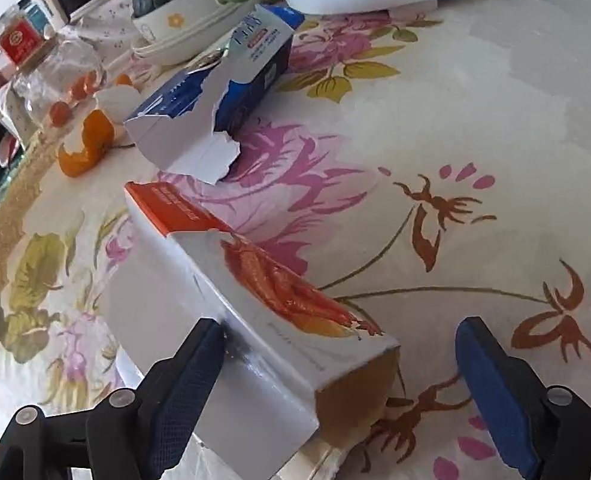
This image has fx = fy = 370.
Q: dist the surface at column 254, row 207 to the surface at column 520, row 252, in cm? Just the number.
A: 13.0
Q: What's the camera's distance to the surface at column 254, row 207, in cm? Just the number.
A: 19.3
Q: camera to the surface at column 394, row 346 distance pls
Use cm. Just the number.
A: 9.5
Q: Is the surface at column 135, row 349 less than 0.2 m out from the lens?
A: Yes
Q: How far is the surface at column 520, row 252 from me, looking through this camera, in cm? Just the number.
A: 12.1
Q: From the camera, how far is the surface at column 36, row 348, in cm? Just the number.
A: 21.8
